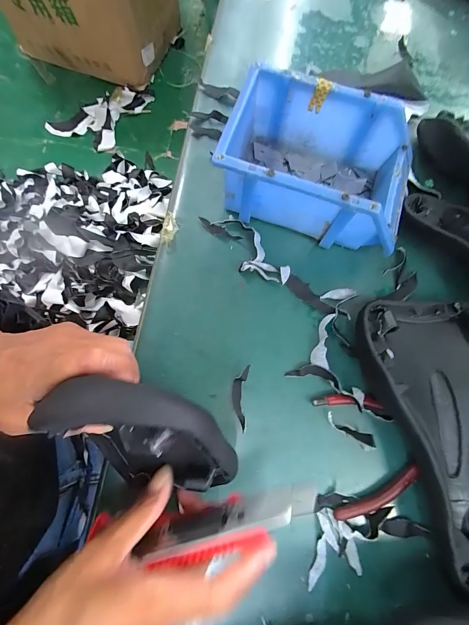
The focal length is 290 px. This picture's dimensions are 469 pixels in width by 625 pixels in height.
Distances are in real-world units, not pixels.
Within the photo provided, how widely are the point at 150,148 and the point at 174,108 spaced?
0.231m

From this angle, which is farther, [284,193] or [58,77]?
[58,77]

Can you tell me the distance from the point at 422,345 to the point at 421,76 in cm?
35.7

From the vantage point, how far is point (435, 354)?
0.255 m

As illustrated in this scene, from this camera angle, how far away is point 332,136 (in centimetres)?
30.3

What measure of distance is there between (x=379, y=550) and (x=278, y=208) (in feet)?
1.014

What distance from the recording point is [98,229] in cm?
92.1

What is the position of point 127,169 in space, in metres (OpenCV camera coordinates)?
(-0.425, -0.569, 1.149)

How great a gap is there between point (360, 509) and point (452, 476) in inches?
3.01

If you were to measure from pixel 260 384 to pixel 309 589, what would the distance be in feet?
0.525

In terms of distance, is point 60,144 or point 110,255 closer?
point 110,255

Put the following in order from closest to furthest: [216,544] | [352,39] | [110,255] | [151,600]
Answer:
[151,600]
[216,544]
[352,39]
[110,255]

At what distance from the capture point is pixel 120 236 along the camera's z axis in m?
0.923

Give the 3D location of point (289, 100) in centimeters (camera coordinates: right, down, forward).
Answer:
(5.4, -20.8, 28.4)

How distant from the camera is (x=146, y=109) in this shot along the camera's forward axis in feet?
4.103

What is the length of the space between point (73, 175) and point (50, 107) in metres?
0.368

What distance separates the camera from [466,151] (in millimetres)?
284

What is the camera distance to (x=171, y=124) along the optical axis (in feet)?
4.023

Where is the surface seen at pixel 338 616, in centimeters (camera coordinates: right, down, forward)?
(8.1, 23.9, 22.8)

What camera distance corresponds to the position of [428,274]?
318 mm

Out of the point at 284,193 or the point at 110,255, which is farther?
the point at 110,255

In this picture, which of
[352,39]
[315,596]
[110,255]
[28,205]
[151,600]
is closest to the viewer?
[151,600]

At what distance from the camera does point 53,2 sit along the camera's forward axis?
3.325ft
